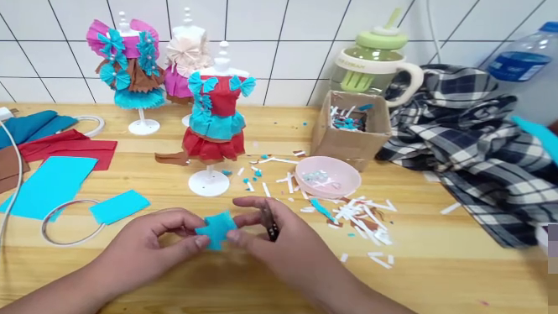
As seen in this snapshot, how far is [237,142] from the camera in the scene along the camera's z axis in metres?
0.297

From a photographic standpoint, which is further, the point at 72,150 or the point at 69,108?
the point at 69,108

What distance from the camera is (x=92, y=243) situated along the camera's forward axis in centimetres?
27.6

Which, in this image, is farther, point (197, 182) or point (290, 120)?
point (290, 120)

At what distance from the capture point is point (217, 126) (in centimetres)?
26.6

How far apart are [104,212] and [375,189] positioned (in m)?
0.400

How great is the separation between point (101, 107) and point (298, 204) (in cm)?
50.2

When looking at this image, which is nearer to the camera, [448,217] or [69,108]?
[448,217]

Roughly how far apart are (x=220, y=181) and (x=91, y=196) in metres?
0.195

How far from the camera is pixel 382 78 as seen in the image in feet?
1.694

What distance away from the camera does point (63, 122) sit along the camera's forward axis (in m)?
0.431

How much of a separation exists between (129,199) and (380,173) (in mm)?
401

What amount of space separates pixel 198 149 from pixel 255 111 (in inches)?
13.52

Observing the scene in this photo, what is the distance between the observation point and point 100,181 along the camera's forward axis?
354 millimetres

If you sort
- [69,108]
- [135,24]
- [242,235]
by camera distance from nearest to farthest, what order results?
1. [242,235]
2. [135,24]
3. [69,108]

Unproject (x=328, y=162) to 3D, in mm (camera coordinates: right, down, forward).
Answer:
(70, 10, 447)

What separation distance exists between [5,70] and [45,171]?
34.8 centimetres

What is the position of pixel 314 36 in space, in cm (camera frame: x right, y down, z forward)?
(6.0, -28.9, 49.3)

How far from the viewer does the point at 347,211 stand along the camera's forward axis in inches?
16.00

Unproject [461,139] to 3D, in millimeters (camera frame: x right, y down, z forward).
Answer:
(232, -34, 433)

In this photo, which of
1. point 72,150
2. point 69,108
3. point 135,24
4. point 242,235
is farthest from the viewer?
point 69,108

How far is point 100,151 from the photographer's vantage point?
395 mm

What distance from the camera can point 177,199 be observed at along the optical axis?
36.4 cm
